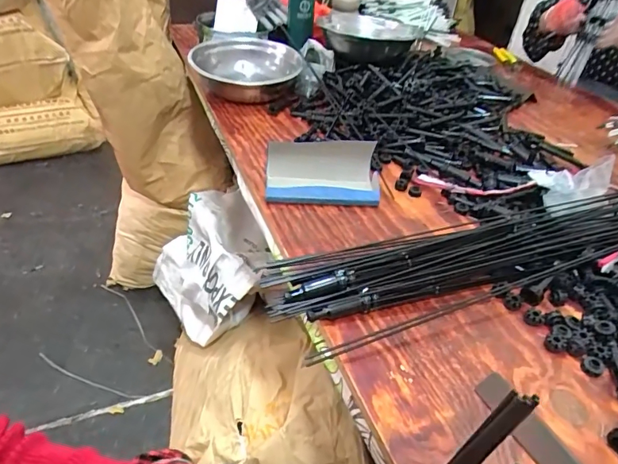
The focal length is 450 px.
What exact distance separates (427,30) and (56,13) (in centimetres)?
98.3

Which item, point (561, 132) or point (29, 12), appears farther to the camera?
point (29, 12)

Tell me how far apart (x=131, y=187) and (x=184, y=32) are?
1.558ft

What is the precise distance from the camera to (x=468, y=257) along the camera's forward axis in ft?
1.71

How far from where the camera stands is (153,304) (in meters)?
1.48

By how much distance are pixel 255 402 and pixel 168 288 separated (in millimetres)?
456

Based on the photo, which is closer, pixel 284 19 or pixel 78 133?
pixel 284 19

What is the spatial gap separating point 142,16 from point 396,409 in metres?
1.09

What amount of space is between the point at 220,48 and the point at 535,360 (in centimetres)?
90.5

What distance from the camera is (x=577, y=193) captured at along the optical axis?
57.0cm

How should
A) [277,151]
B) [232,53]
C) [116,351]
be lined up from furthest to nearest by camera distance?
[116,351] → [232,53] → [277,151]

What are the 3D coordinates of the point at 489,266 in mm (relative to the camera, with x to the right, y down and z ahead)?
(210, 40, 522)

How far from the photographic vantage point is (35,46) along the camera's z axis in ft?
6.81

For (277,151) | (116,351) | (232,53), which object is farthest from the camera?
(116,351)

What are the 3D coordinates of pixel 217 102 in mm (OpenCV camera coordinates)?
(-186, -264, 921)

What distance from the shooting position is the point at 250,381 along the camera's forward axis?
2.818ft

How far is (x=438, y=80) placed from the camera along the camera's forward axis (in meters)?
0.91

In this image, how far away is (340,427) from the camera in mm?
701

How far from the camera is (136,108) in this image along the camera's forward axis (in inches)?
44.75

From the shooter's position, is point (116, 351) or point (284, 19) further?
point (116, 351)

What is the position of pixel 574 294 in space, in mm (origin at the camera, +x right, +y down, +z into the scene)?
(307, 72, 520)

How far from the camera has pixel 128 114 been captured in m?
1.14

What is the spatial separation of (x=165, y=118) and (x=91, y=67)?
20.0cm
